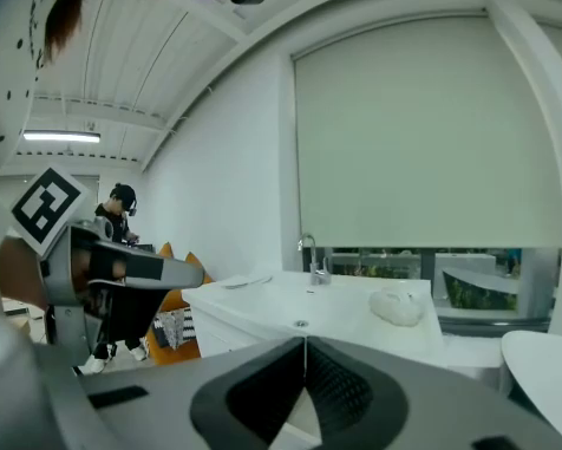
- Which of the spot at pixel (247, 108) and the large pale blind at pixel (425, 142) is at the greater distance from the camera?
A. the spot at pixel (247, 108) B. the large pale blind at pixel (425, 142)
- A
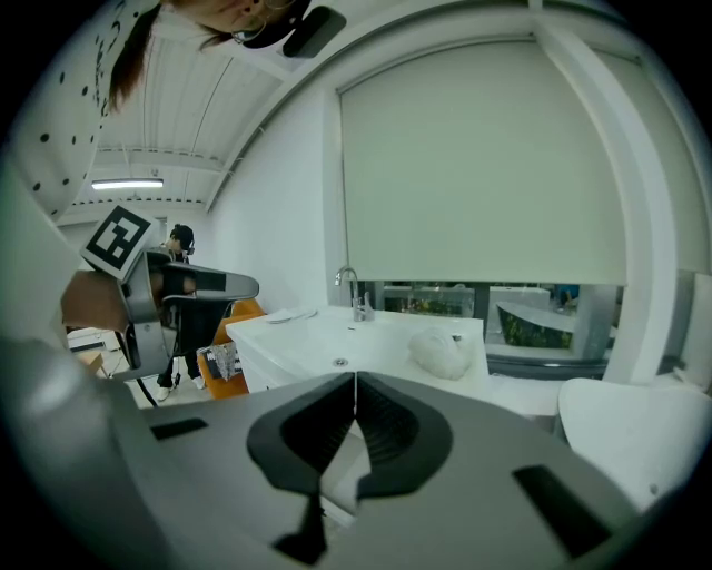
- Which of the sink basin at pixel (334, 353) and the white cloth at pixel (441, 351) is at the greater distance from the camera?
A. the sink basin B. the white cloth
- A
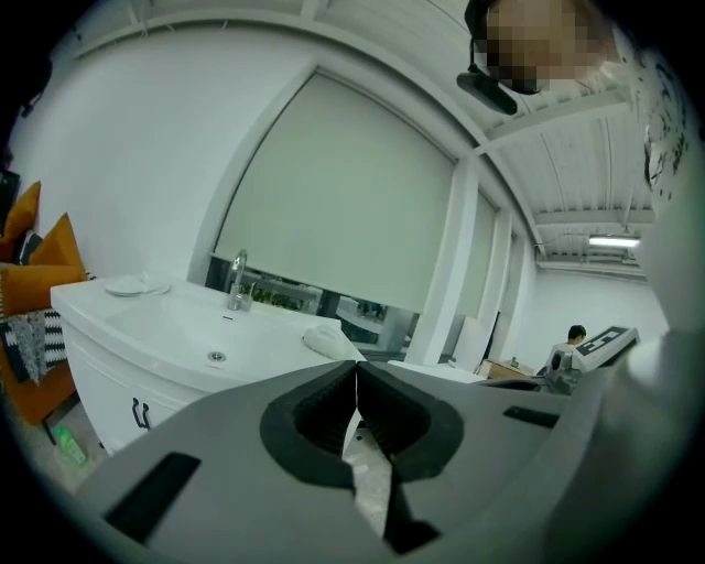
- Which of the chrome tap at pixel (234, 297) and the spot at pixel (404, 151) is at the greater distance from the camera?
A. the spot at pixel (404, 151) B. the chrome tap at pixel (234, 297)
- A
